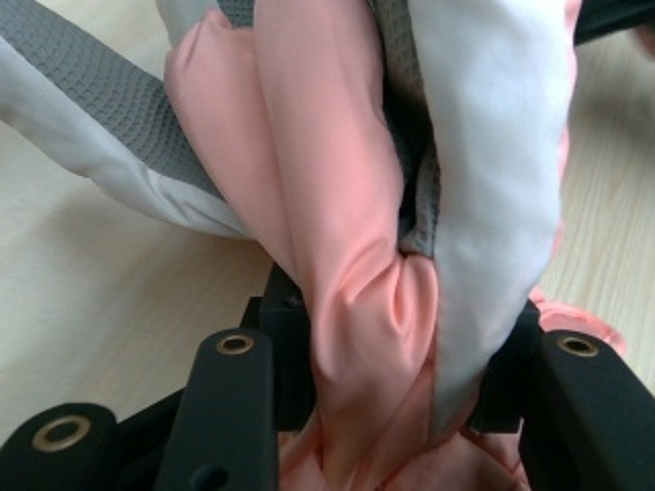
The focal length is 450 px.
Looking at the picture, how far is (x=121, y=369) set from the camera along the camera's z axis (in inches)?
5.01

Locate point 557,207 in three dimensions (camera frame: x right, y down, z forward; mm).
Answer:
(35, -6, 66)

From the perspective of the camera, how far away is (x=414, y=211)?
7.7 centimetres

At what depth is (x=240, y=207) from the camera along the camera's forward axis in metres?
0.083

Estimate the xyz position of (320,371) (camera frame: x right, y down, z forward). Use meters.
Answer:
(-0.001, 0.022, 0.076)

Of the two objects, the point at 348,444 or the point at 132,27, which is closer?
the point at 348,444

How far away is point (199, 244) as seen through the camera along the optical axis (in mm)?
146

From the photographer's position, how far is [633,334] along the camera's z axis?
21.0 centimetres

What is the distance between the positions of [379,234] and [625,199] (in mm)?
233

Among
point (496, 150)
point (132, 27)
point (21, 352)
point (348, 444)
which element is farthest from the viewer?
point (132, 27)

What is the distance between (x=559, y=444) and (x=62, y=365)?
121mm

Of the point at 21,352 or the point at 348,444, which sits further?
the point at 21,352

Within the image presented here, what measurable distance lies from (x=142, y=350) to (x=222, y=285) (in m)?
0.030

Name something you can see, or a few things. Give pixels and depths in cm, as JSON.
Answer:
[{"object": "pink glove", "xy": [367, 338], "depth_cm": 7.2}]

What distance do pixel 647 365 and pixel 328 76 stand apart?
22.4 cm

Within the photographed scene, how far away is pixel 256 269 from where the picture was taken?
0.494 feet

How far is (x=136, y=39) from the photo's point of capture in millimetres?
162

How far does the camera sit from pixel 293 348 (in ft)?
0.264
